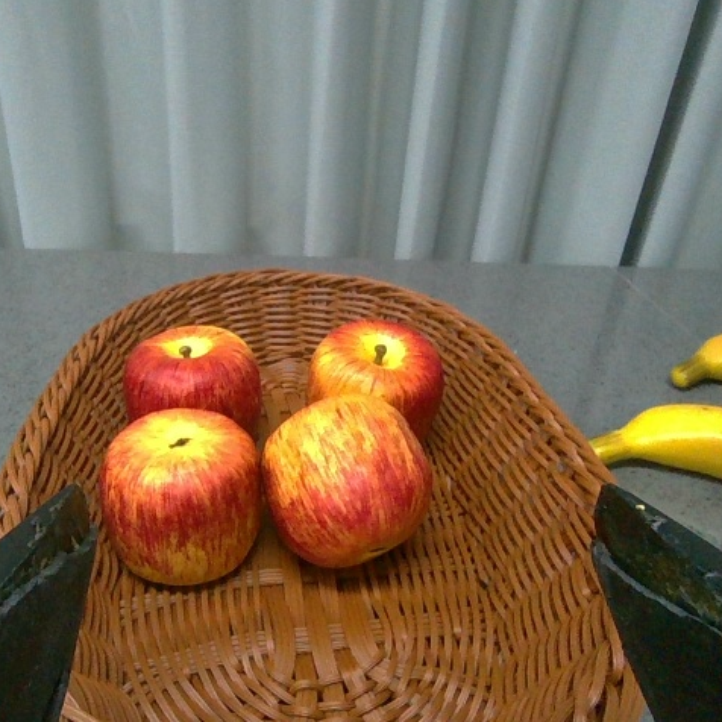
**What's the lateral misalignment of the brown wicker basket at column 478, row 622 relative to the jaws?**
7.2 centimetres to the right

**To get the brown wicker basket straight ahead of the gripper, up or down in its camera view?**
Down

**I'm aiming for the redder apple at column 181, row 470: left or right from here?**
Left

